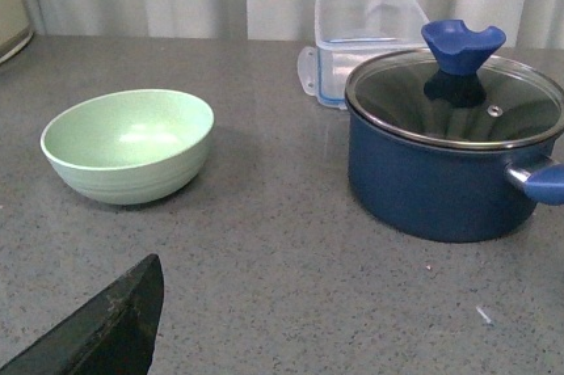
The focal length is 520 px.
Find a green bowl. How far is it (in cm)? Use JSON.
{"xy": [129, 144], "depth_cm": 48.4}
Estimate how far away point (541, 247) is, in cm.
38.8
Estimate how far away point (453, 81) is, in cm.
39.5
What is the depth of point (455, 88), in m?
0.40
